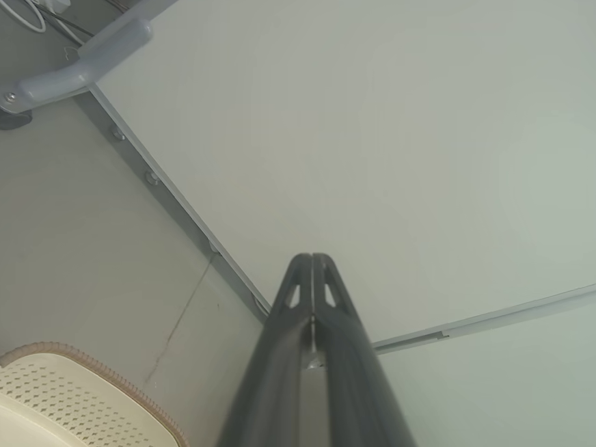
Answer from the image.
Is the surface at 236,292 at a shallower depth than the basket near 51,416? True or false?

false

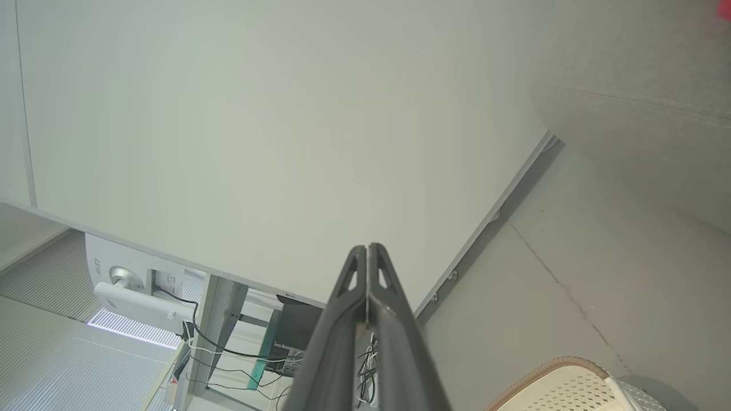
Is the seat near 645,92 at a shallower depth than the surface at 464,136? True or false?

true

